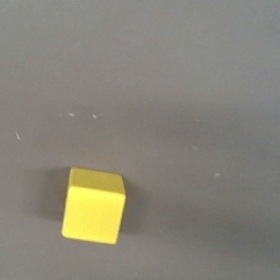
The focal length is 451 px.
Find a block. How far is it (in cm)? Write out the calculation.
Location: (94, 205)
Opposite edges: (89, 241), (100, 171)
Span in the image = √((100 − 89)² + (241 − 171)²) = 71 px
Actual span ≈ 6.6 cm
Distance from the camera = focal length × actual span / span in the image = 451 × 6.6 / 71 = 41.9 cm
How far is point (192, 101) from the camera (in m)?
0.412
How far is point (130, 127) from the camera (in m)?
0.420
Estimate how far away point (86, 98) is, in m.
0.411
